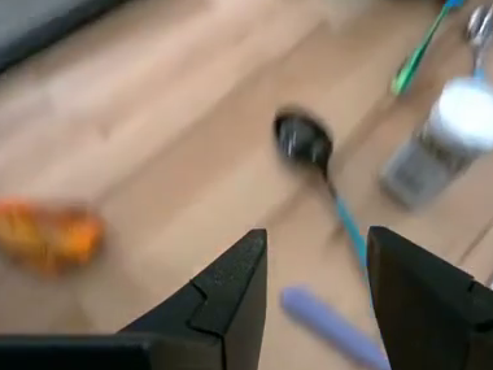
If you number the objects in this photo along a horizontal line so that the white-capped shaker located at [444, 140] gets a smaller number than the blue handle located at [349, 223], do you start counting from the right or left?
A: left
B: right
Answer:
B
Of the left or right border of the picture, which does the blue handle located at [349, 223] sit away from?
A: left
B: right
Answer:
A
